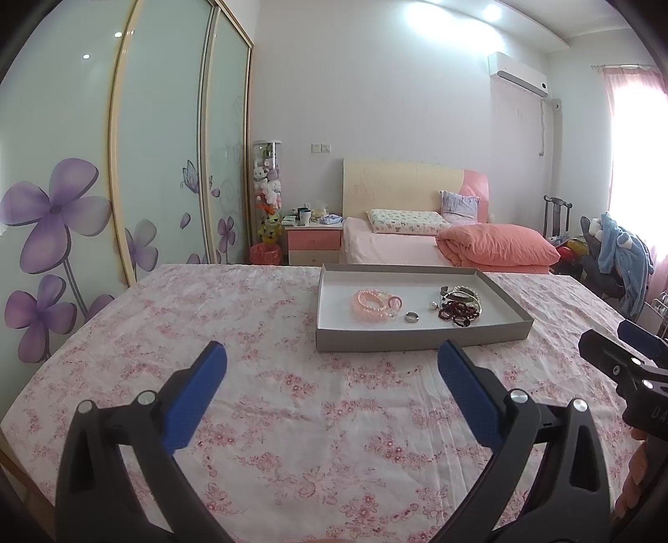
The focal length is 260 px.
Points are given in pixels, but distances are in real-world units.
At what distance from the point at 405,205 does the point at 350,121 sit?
917mm

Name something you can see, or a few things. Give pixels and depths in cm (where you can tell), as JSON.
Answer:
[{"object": "sliding wardrobe", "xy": [125, 167], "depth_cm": 69.9}, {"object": "pink nightstand", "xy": [313, 240], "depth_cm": 206.9}, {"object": "orange quilt", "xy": [497, 247], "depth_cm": 115.6}, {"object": "floral sheet", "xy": [292, 418], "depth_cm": 21.2}, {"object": "shallow grey tray", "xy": [418, 339], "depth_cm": 29.5}, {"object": "silver ring", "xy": [411, 318]}]

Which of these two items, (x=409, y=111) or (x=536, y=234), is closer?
(x=536, y=234)

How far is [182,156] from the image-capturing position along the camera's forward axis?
1.127 meters

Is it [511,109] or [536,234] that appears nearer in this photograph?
[536,234]

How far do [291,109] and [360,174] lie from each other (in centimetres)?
88.4

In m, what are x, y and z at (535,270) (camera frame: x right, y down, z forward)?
(1.183, -0.012, 1.157)

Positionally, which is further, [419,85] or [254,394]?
[419,85]

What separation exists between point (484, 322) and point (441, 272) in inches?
6.10

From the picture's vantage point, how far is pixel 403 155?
2137mm

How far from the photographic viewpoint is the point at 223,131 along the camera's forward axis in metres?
1.549

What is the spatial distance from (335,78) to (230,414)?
2512mm

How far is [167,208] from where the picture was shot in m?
1.063

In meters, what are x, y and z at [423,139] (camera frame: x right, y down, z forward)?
(0.845, -1.245, 2.073)

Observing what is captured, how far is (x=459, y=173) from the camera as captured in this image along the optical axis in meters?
2.132

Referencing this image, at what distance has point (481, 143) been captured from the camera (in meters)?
2.056

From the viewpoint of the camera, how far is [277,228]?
7.002ft

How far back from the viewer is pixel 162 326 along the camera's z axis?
325 millimetres
